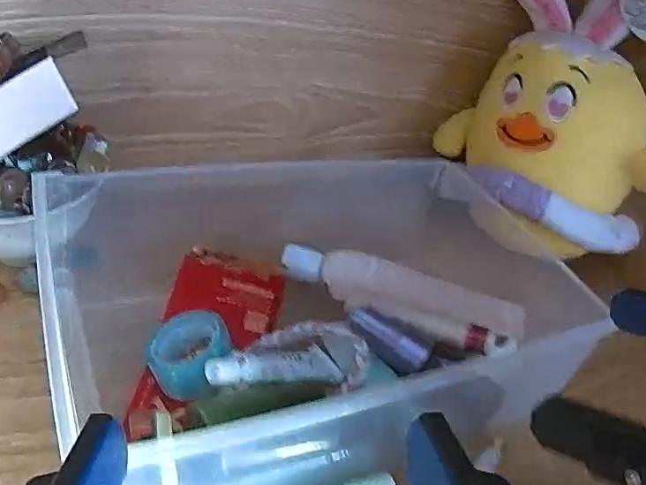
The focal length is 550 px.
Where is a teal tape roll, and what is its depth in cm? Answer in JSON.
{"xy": [177, 354], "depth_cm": 23.3}
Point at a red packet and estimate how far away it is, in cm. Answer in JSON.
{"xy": [241, 291], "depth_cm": 27.5}
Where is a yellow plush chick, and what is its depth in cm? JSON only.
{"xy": [555, 139], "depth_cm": 33.0}
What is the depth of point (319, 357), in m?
0.257
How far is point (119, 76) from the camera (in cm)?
33.0
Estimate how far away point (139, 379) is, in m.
0.257
